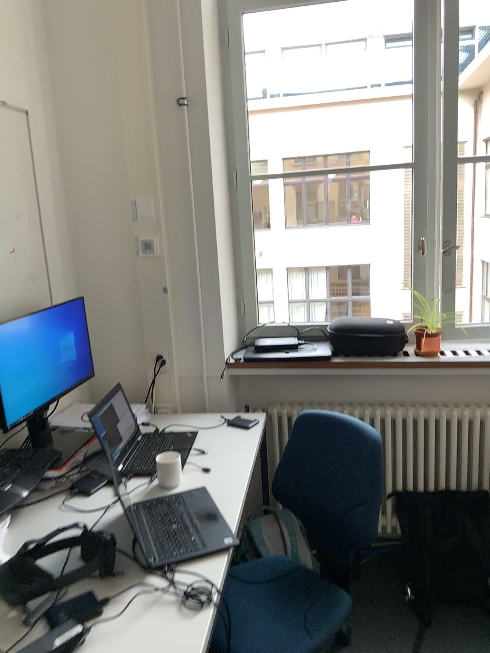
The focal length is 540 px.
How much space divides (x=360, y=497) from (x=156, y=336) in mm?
1175

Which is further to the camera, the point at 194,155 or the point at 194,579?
the point at 194,155

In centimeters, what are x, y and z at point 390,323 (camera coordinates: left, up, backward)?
(-65, -2, -240)

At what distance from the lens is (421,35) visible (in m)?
2.31

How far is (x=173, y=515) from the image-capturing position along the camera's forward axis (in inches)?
59.2

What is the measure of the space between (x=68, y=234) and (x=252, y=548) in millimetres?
1523

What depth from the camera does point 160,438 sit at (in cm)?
202

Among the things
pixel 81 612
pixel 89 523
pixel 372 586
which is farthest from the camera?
pixel 372 586

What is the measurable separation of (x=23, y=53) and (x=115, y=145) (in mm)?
465

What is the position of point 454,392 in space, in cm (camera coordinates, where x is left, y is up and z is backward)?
(-93, -33, -240)

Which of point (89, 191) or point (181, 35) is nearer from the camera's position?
point (181, 35)

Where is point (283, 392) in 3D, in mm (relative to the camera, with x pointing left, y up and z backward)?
(-183, -341, -2518)

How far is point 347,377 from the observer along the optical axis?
245 centimetres

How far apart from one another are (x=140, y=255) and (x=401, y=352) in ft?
3.98

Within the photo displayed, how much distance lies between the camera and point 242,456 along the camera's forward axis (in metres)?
1.90

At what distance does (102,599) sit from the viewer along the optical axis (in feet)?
3.99

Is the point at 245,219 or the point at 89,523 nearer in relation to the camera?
the point at 89,523

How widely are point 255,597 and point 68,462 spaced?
76cm

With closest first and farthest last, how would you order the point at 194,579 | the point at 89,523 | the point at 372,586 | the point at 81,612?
the point at 81,612 < the point at 194,579 < the point at 89,523 < the point at 372,586

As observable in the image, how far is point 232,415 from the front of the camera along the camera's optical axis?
2.36 m

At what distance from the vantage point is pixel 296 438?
1882mm

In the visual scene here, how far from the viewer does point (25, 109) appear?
205 centimetres

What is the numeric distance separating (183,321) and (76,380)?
550 millimetres
